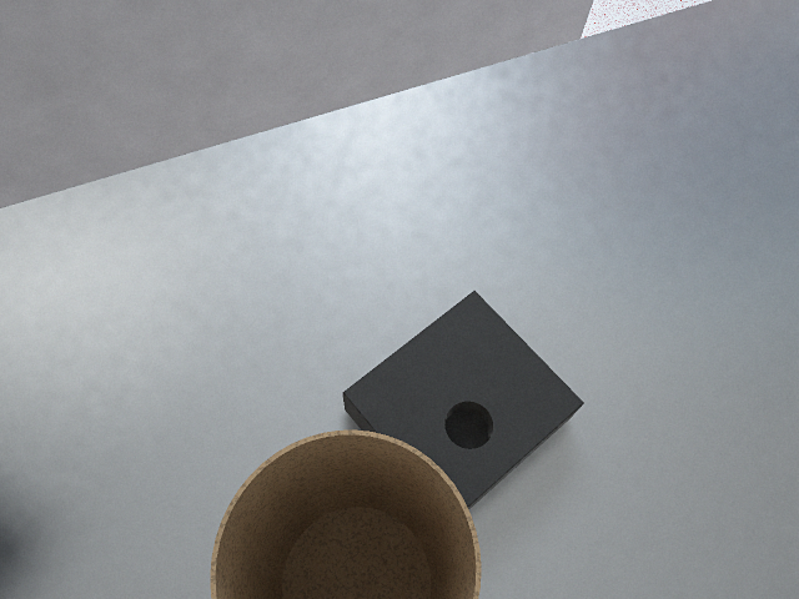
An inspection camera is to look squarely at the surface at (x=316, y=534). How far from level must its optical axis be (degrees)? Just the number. 90
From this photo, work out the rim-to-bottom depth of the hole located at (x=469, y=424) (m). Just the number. 0.013
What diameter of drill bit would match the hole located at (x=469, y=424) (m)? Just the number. 0.018
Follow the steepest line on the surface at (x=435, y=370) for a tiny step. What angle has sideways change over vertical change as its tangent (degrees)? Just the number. 90
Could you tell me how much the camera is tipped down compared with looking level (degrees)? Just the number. 65
